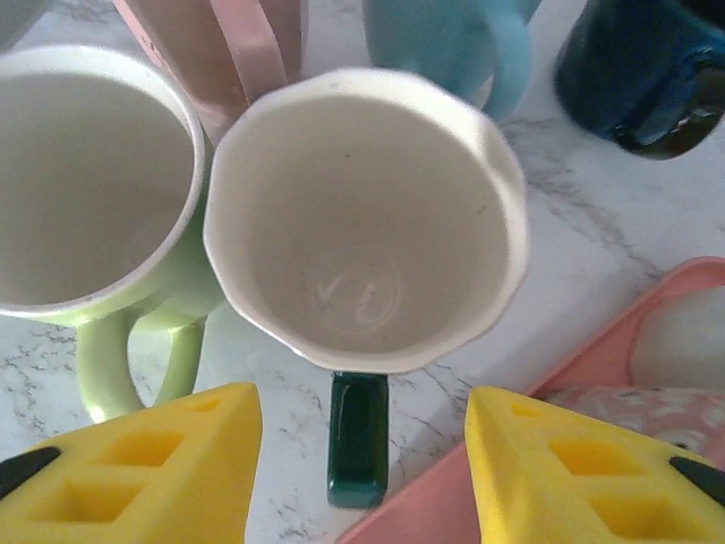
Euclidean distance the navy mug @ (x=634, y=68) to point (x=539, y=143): 2.3 inches
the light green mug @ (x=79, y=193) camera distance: 6.7 inches
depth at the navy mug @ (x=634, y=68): 7.9 inches
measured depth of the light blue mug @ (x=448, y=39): 6.9 inches
